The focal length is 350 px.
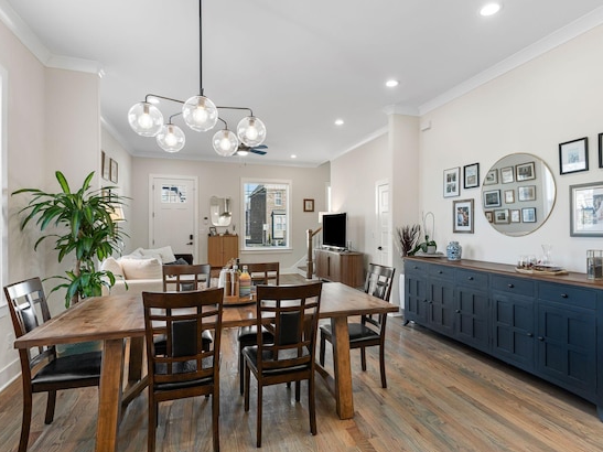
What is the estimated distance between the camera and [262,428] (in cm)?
226

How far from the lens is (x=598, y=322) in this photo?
2.22m

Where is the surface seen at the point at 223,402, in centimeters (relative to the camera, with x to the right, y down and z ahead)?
(-57, 130, 258)

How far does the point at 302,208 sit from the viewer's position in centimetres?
916

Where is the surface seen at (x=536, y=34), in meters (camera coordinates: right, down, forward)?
(2.09, -1.70, 2.98)

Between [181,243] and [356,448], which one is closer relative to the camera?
[356,448]

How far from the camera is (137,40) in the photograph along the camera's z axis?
3.27 metres

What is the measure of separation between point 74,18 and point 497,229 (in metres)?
4.40

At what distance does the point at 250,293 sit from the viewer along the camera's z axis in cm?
259

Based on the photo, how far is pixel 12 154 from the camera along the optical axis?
305 centimetres

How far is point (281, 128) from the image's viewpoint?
602cm

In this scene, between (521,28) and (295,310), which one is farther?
(521,28)

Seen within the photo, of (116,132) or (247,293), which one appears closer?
(247,293)

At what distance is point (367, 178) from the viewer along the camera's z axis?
6638mm

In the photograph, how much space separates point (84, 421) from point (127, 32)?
3096mm

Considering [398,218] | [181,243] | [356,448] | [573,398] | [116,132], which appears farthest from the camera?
[181,243]

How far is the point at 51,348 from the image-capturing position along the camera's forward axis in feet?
7.61

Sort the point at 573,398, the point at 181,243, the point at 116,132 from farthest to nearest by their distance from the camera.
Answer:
1. the point at 181,243
2. the point at 116,132
3. the point at 573,398

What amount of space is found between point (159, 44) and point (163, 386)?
298cm

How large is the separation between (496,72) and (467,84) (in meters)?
0.39

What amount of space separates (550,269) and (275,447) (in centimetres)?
250

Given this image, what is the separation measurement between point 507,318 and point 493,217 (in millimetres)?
1202

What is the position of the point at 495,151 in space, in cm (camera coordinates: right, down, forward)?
(211, -81, 367)
